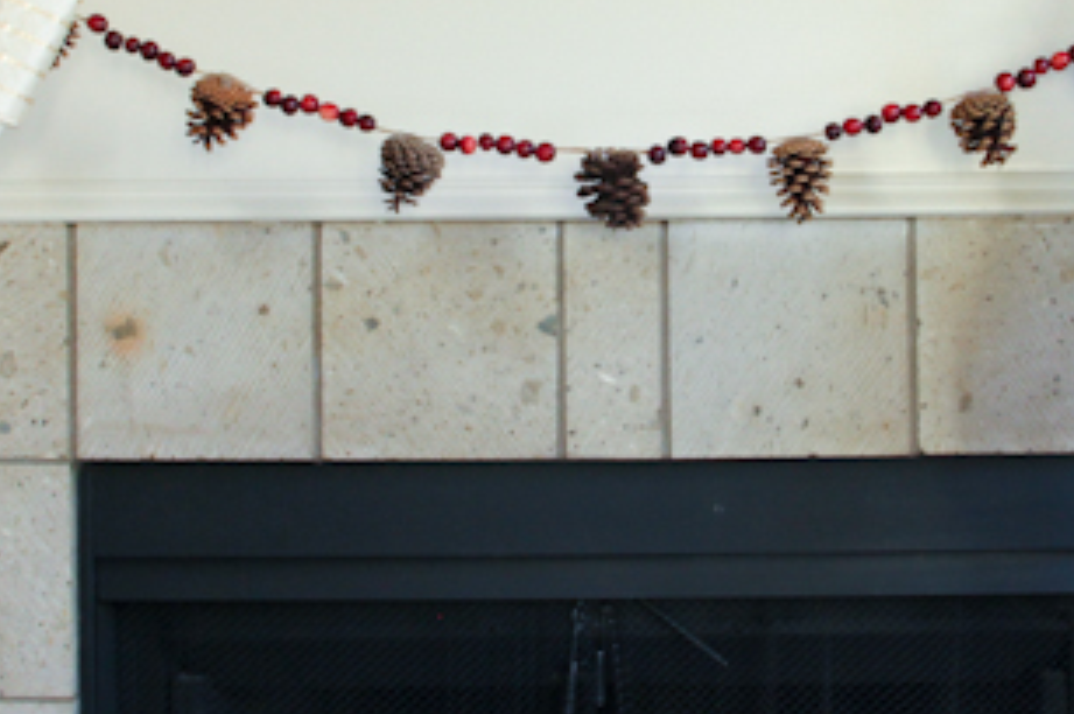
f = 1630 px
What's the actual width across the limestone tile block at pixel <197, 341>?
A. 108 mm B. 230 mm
B
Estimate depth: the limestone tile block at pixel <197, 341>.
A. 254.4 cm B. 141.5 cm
B
